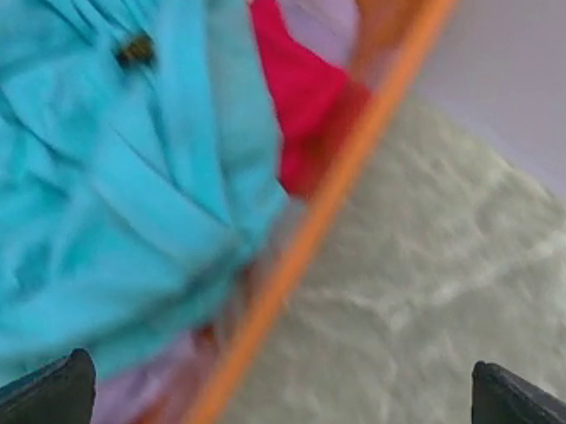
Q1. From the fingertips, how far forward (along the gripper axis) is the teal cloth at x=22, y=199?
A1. Looking down the gripper's axis, the fingertips are behind the teal cloth at x=22, y=199 by 11 centimetres.

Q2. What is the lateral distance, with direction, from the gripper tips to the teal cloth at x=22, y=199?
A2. The lateral move that lines the hand up with the teal cloth at x=22, y=199 is 11 centimetres left.

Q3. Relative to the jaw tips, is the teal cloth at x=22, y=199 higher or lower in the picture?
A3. In the picture, the teal cloth at x=22, y=199 appears higher than the jaw tips.

